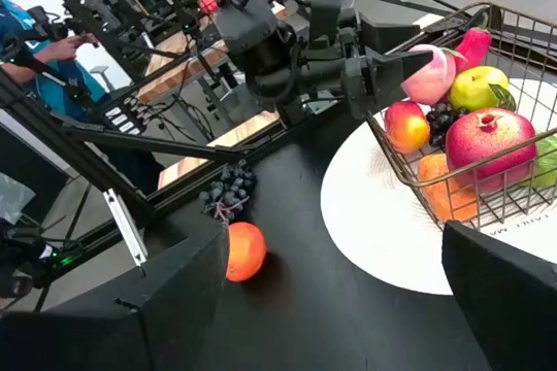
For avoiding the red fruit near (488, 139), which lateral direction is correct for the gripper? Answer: left
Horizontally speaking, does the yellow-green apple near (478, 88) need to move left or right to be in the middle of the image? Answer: left
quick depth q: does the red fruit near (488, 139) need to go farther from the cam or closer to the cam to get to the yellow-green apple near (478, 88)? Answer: farther
